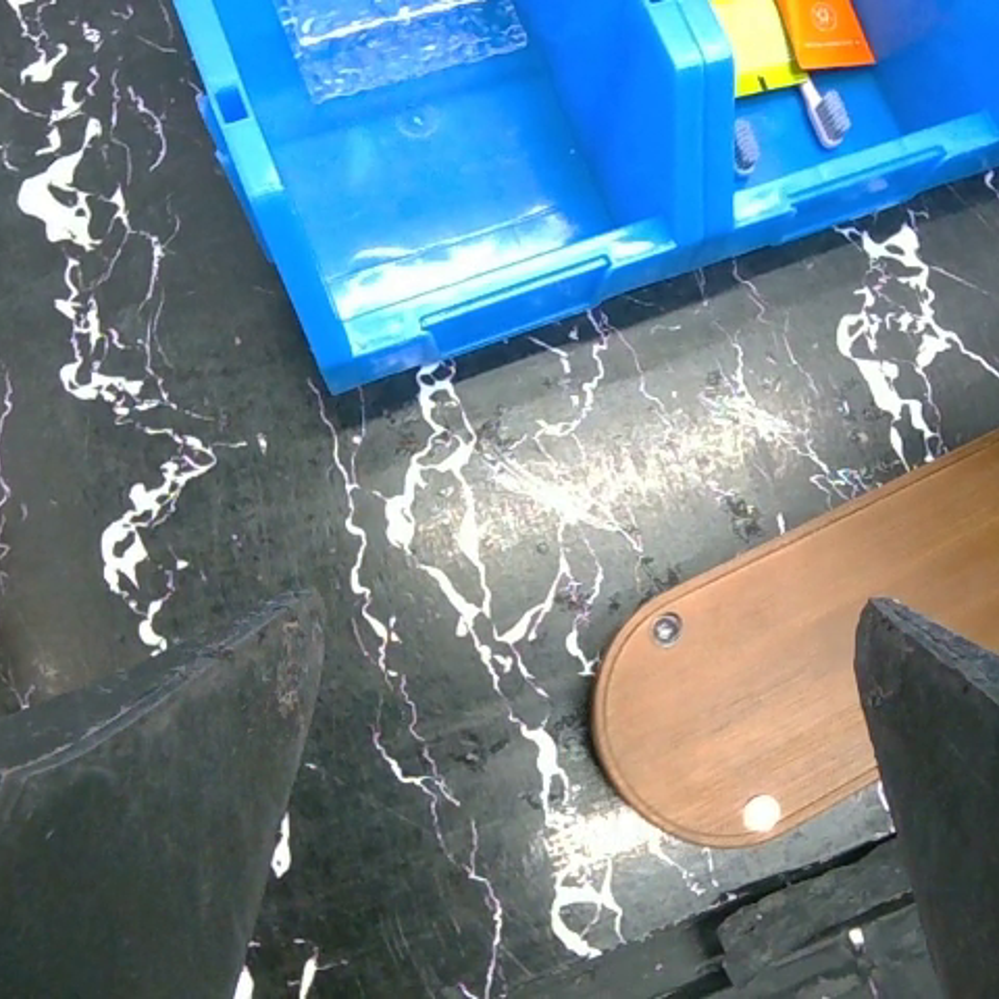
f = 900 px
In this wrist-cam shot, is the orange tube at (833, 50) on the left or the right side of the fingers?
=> right
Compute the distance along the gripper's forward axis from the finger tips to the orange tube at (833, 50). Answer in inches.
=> about 13.7 in
